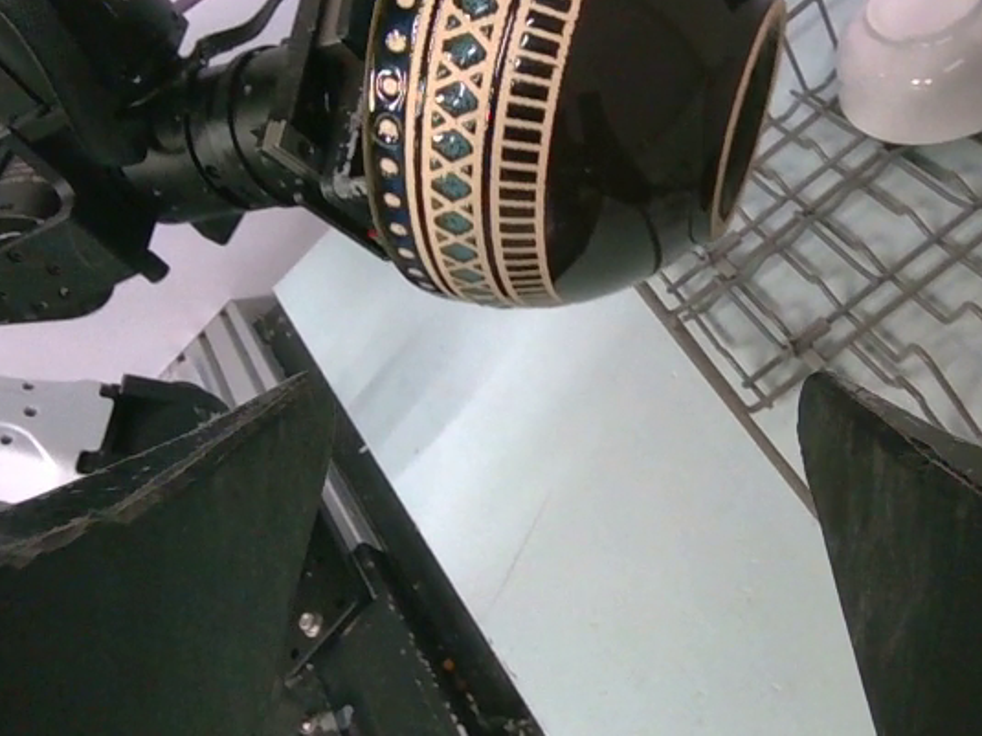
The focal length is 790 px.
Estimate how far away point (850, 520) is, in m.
0.121
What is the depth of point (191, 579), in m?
0.096
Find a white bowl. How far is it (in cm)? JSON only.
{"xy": [944, 46], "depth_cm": 39.9}
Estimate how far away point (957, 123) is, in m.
0.411
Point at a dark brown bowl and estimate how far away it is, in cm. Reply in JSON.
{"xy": [582, 10], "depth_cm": 13.2}
